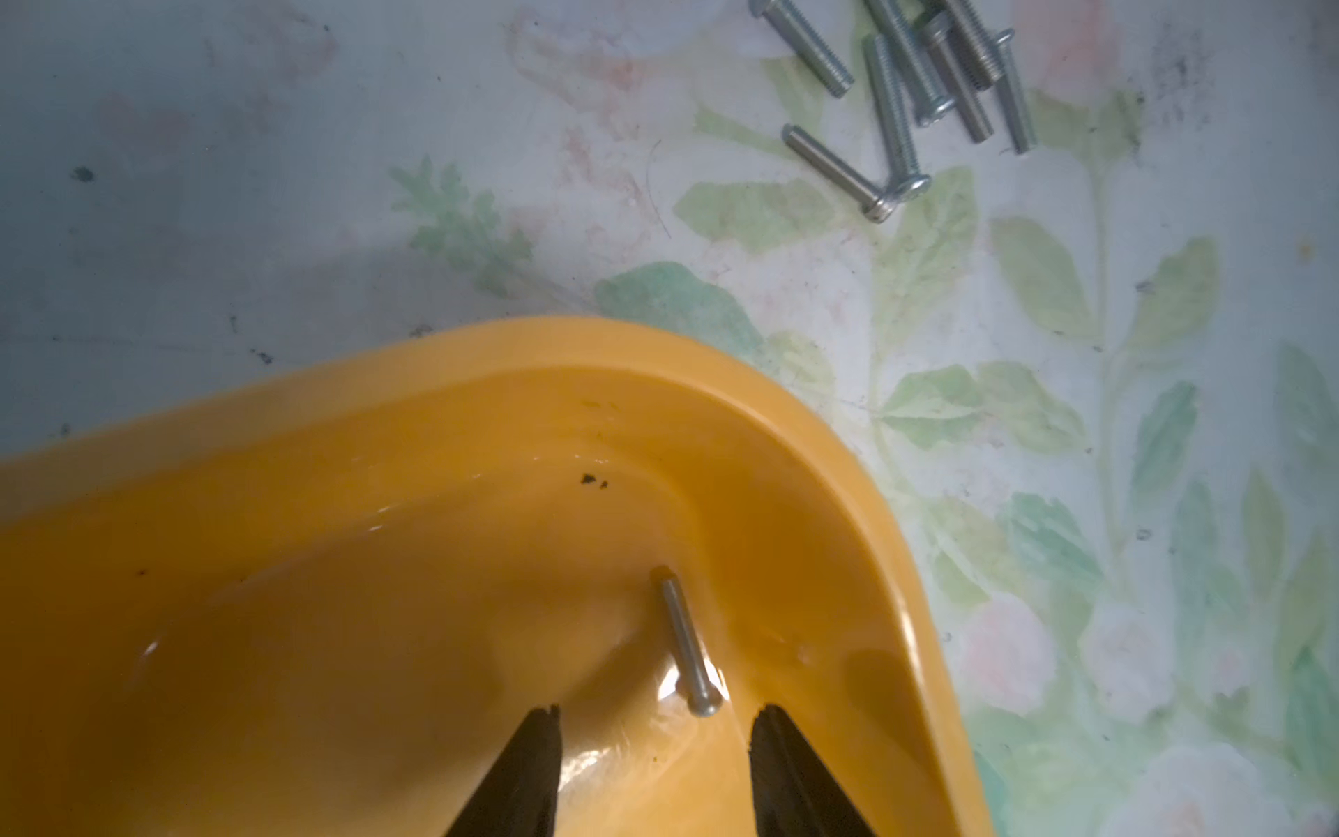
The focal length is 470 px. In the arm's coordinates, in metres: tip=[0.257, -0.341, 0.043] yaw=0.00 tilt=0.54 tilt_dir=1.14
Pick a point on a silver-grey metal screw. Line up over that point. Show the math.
Silver-grey metal screw: pixel (802, 30)
Where the gripper would land: (632, 662)
Error right in the picture ≈ 0.047 m
Error up in the picture ≈ 0.157 m
Picture right, in the arm's axes = (cos(yaw), sin(yaw)) = (cos(0.00), sin(0.00)) = (1.000, 0.000)
Picture up, in the arm's axes = (-sin(yaw), cos(yaw)) = (0.000, 1.000)
Move = error right × picture right + error up × picture up = 0.047 × (1.000, 0.000) + 0.157 × (0.000, 1.000) = (0.047, 0.157) m
New position = tip + move = (0.257, -0.341) + (0.047, 0.157) = (0.304, -0.184) m
Length of the move = √(0.047² + 0.157²) = 0.164 m
Already lined up (within 0.02 m)? 0.164 ≥ 0.02, so no
